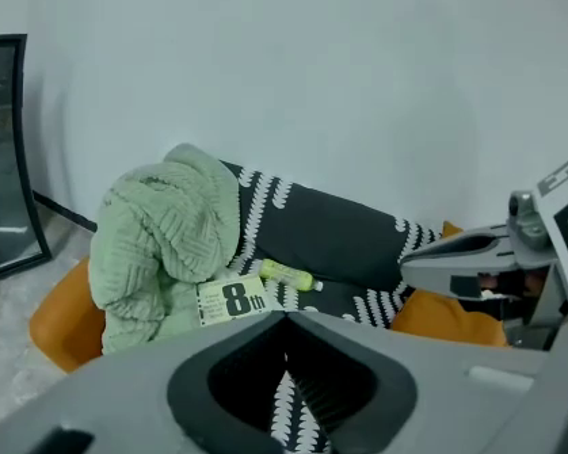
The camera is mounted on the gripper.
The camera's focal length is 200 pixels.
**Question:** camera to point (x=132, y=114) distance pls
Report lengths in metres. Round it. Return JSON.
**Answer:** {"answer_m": 0.62}

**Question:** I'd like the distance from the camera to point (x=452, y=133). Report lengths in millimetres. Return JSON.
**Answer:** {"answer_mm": 569}

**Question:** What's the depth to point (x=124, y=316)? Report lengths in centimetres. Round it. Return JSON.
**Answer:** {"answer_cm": 32}

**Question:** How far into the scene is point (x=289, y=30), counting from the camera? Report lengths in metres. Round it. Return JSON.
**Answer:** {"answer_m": 0.46}

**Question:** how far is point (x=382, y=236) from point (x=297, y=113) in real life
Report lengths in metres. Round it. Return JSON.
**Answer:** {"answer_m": 0.53}

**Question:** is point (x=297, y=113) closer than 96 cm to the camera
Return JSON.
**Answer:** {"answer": true}

